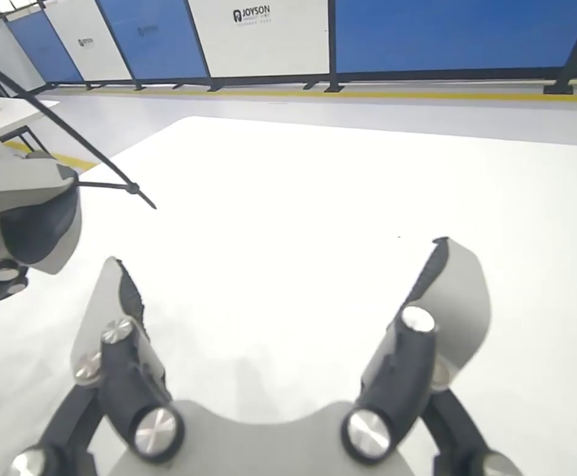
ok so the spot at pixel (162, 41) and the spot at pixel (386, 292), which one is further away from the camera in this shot spot at pixel (162, 41)
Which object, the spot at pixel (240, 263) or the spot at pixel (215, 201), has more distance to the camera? spot at pixel (215, 201)
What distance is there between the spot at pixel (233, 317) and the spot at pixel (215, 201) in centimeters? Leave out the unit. 18.2
